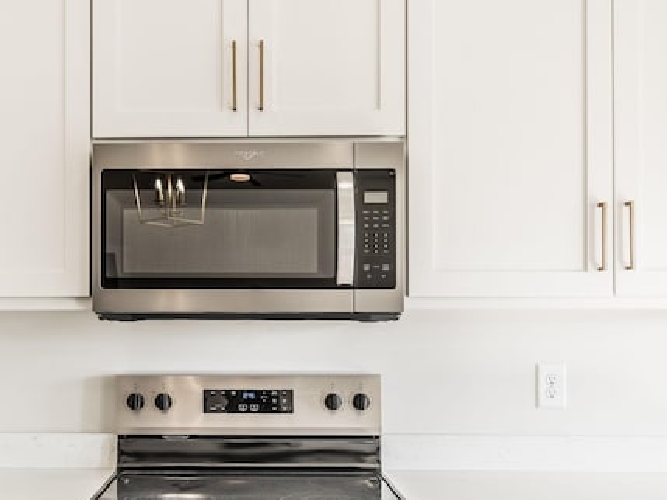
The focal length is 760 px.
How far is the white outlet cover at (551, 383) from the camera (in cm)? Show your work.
Edge pixels: (550, 363), (550, 409)
Physical span ≈ 11.9 cm
Span in pixels = 409 - 363 = 46 px
Depth = focal length * physical span / span in pixels = 760 * 11.9 / 46 = 196.6 cm
